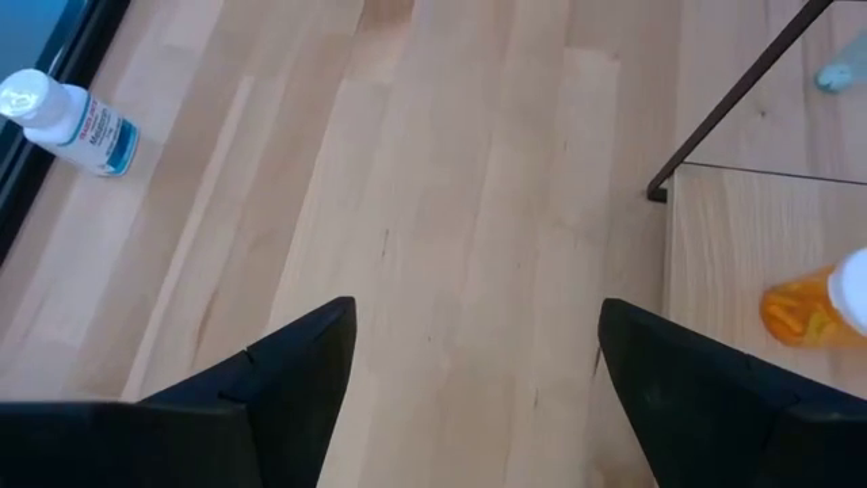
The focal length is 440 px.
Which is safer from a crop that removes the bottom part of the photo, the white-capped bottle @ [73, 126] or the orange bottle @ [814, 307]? the white-capped bottle
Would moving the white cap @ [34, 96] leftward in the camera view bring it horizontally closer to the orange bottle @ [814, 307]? no
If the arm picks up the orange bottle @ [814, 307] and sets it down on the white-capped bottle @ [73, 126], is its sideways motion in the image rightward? no
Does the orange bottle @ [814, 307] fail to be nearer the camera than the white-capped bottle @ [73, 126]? no
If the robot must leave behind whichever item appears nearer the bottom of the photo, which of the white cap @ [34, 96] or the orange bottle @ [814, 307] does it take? the white cap
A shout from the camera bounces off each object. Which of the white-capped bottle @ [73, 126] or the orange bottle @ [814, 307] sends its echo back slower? the white-capped bottle
